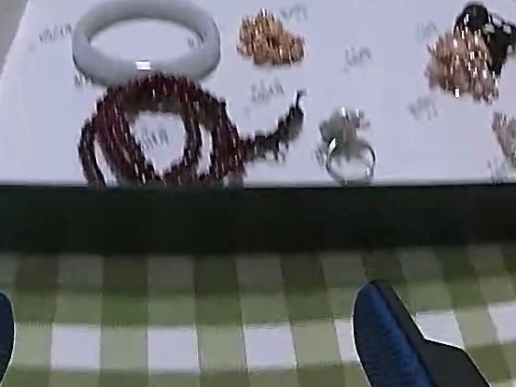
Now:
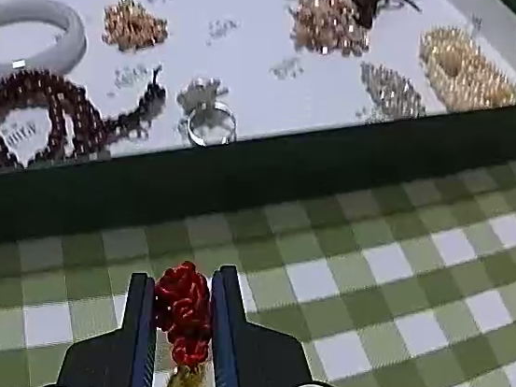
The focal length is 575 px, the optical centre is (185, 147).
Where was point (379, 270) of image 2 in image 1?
[501, 327]
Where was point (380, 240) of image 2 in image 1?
[504, 297]
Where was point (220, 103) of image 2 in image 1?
[361, 135]
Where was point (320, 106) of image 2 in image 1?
[453, 151]
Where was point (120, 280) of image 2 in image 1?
[252, 311]
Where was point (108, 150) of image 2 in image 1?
[246, 170]
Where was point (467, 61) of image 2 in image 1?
out of view
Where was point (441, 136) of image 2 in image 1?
out of view
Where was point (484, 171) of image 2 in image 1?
out of view
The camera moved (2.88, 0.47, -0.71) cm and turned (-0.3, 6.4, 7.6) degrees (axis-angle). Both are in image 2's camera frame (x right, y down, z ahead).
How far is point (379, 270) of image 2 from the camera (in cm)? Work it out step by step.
Same point in image 1: (501, 327)
Lens distortion: too large to triangulate
Depth by eye ≈ 18.5 cm
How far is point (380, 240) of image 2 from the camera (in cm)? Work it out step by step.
Same point in image 1: (504, 297)
Lens distortion: too large to triangulate
Depth by eye ≈ 19.4 cm
